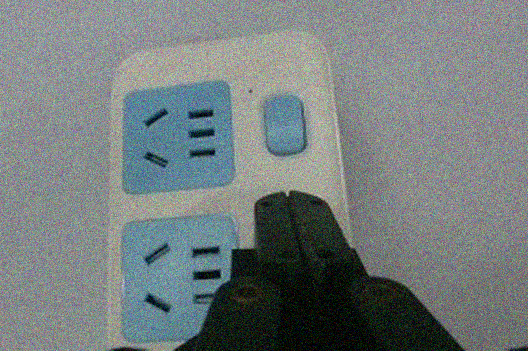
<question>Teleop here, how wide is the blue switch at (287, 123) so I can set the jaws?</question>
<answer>12 mm</answer>
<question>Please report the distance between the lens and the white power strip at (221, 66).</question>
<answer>128 mm</answer>
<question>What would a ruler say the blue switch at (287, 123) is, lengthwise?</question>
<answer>19 mm</answer>
